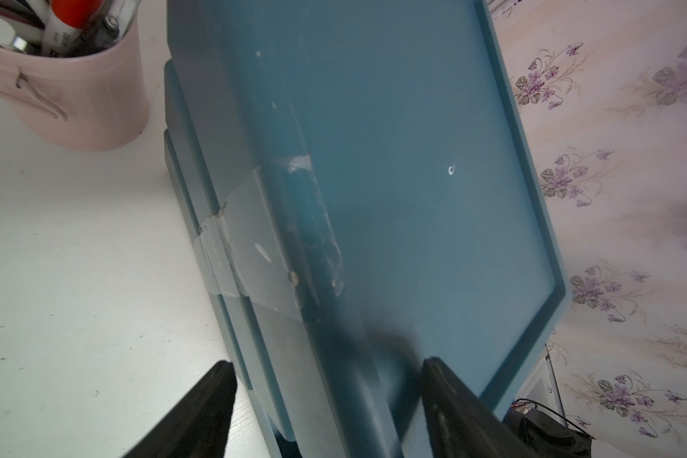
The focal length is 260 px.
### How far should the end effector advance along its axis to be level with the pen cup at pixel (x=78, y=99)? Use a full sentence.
The forward distance from the fingertips along the tool axis to the pen cup at pixel (x=78, y=99) is 11.8 cm.

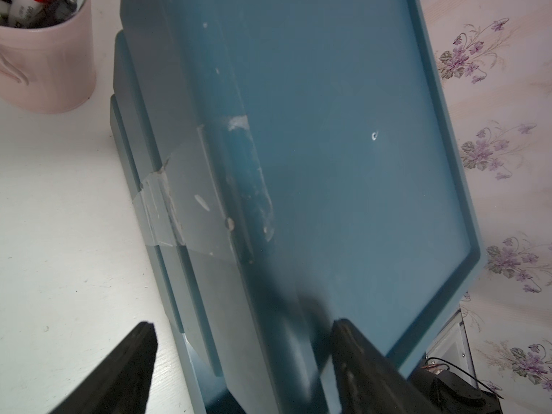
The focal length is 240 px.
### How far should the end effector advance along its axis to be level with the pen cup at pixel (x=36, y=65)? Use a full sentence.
The forward distance from the fingertips along the tool axis to the pen cup at pixel (x=36, y=65) is 13.2 cm.

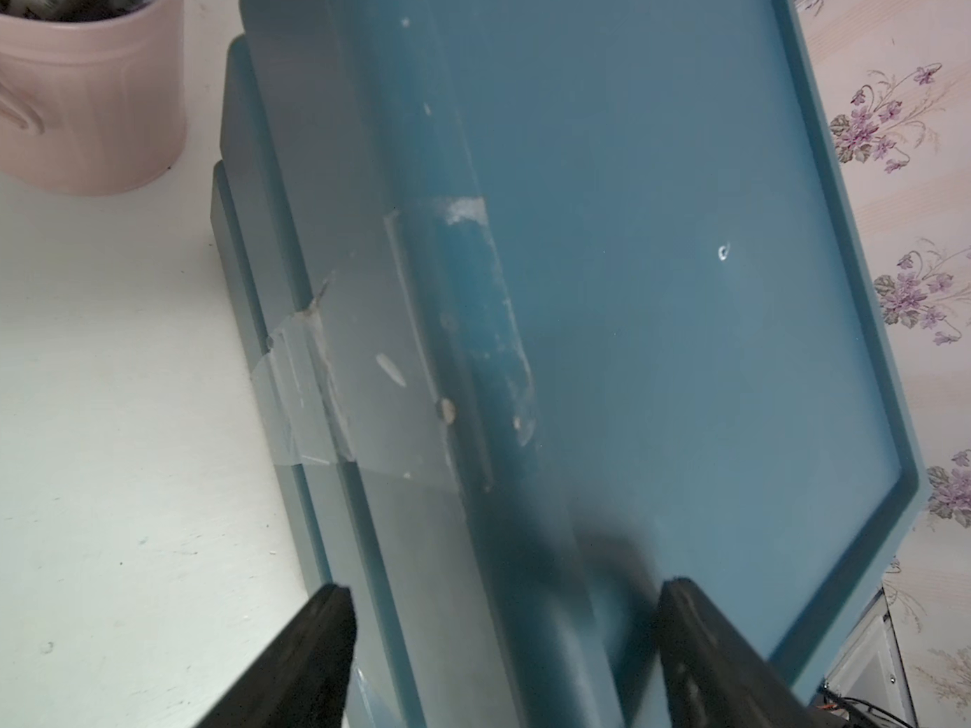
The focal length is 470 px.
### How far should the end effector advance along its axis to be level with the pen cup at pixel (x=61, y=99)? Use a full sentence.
The forward distance from the fingertips along the tool axis to the pen cup at pixel (x=61, y=99) is 12.5 cm.

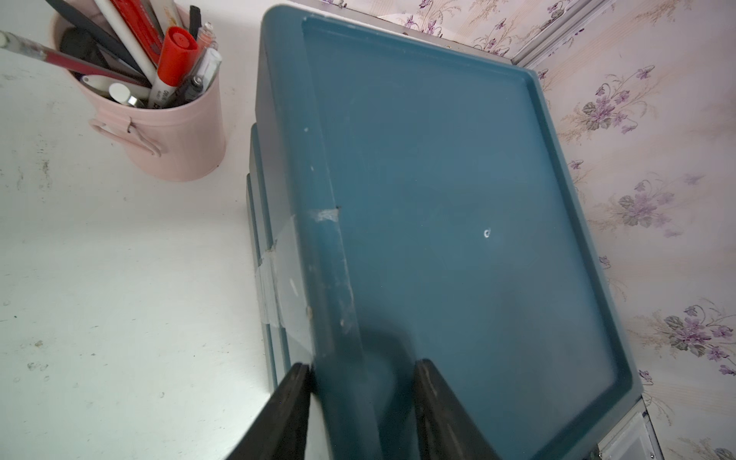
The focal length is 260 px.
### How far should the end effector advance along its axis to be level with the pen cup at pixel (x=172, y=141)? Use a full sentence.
The forward distance from the fingertips along the tool axis to the pen cup at pixel (x=172, y=141) is 15.4 cm.

